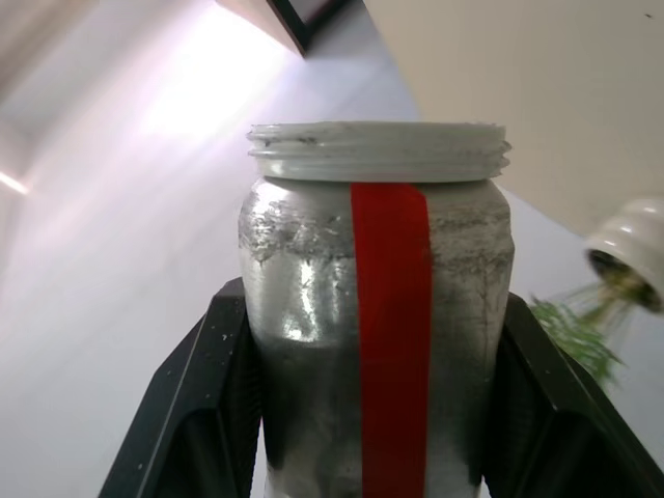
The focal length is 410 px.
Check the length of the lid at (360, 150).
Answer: Approx. 41 millimetres.
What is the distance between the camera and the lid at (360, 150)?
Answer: Approx. 57 millimetres.
